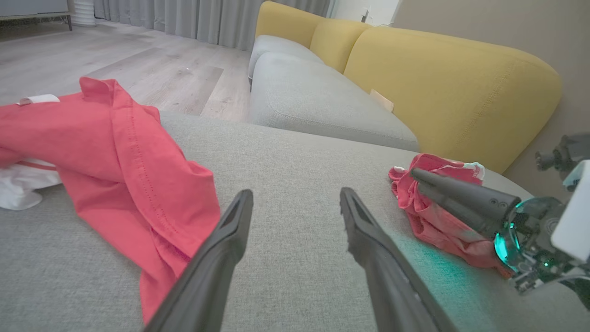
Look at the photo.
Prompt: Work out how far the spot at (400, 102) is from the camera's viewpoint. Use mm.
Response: 966 mm

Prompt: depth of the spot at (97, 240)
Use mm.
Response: 173 mm

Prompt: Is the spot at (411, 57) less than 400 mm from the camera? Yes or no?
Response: no

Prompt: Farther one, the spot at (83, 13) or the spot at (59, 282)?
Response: the spot at (83, 13)

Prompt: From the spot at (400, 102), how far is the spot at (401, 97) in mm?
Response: 19 mm

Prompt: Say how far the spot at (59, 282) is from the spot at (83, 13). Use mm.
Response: 3402 mm

